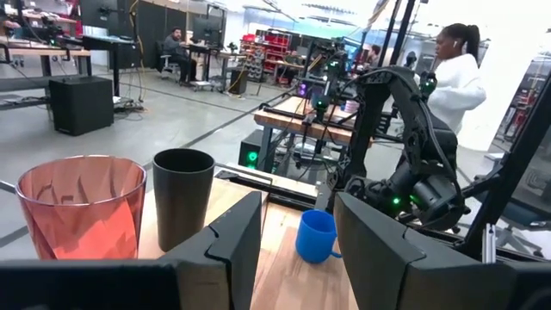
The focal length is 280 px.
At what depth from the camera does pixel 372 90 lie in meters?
0.648

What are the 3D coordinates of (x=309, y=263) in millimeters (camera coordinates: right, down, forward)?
(72, 238, 626)

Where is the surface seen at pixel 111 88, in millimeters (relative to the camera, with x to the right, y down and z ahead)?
(-1961, -816, 3268)

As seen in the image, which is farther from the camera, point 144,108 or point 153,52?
point 153,52

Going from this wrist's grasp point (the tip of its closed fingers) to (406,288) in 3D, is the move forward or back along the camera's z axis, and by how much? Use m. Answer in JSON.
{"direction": "back", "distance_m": 0.051}

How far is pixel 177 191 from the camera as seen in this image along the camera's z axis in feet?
1.104

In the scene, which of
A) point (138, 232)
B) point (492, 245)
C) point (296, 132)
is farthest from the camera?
point (296, 132)

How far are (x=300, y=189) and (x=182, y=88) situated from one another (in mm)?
5472

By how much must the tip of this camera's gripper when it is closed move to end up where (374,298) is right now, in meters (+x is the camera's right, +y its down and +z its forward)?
(0.016, 0.018, -0.037)

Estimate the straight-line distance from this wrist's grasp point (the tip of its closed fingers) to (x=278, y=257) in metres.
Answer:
0.560

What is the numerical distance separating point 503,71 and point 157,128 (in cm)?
511.1

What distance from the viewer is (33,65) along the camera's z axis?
3708 millimetres

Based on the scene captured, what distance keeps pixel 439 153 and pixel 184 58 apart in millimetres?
5839

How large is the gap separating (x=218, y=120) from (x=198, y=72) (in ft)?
7.022

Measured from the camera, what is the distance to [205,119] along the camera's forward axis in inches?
166.78

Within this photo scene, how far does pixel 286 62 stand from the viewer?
562.6 cm

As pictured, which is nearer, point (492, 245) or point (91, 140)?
point (492, 245)

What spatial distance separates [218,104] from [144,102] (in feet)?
4.118

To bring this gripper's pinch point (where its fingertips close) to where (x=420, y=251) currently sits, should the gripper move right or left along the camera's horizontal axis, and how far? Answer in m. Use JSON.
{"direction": "right", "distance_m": 0.022}

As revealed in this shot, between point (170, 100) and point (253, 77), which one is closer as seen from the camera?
point (170, 100)

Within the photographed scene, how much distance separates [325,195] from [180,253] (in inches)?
32.17

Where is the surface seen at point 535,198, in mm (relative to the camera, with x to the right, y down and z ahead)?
(1927, 308, 2060)

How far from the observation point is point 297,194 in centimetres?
87.2

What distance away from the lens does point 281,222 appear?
74.9cm

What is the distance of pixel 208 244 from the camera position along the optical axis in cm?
6.5

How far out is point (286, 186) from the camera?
0.923m

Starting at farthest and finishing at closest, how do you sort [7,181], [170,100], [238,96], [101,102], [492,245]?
1. [238,96]
2. [170,100]
3. [101,102]
4. [7,181]
5. [492,245]
